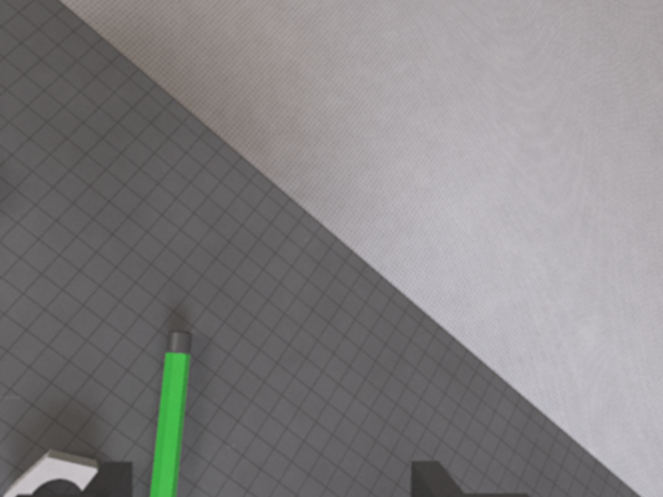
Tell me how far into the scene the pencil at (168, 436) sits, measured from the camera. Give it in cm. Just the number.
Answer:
19.7
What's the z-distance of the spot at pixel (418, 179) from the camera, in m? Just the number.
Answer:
1.132
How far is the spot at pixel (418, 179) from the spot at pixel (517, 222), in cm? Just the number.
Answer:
27.9
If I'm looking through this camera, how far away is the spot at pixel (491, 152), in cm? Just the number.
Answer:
124.3
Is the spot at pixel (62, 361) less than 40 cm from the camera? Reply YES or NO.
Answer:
YES
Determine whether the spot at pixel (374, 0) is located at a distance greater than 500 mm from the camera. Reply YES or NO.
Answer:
YES
